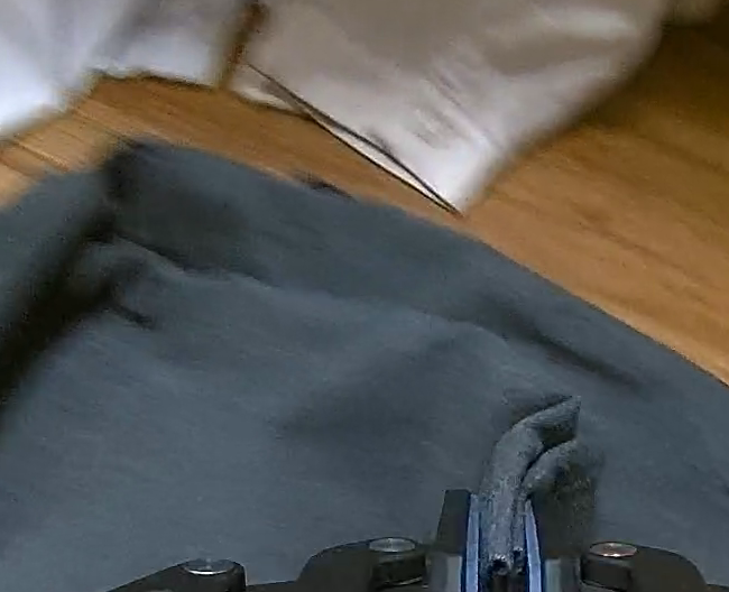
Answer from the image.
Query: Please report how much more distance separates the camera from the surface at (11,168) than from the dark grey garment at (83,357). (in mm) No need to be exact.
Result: 49 millimetres, approximately.
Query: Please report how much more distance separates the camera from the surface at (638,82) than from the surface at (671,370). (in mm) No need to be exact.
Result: 130 millimetres, approximately.
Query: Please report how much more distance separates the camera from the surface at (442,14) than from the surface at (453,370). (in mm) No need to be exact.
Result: 83 millimetres, approximately.
